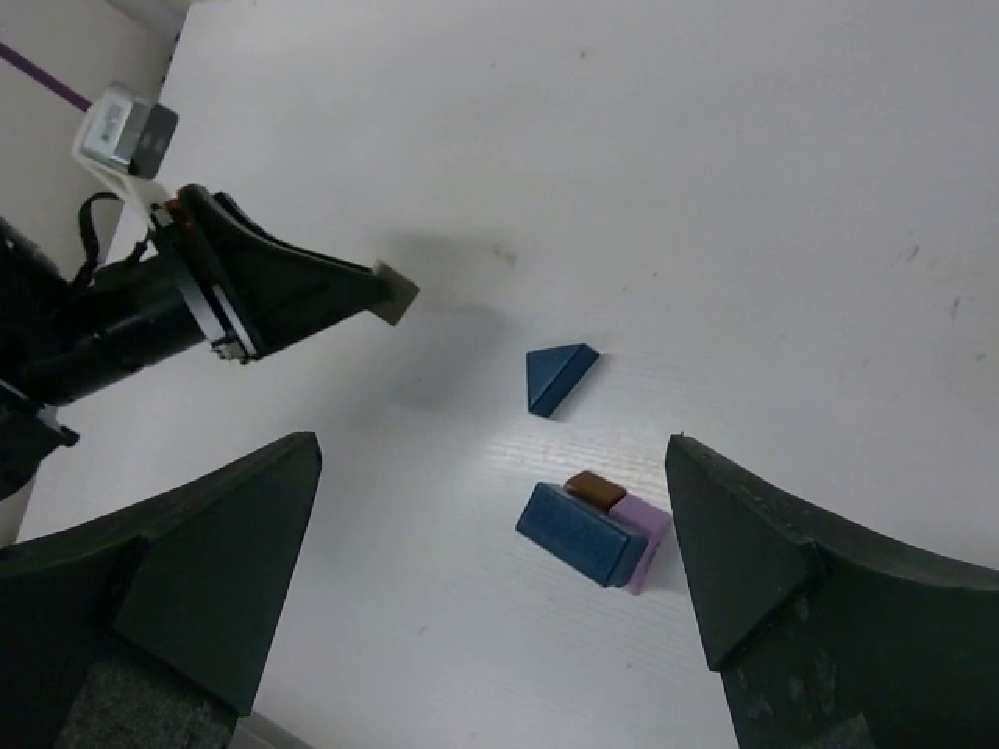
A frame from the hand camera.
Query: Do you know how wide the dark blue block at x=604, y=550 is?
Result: Around 30 millimetres.
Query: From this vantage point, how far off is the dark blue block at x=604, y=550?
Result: Around 308 millimetres.
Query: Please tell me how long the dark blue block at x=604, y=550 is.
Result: Around 65 millimetres.
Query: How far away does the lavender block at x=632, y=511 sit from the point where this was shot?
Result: Around 360 millimetres.
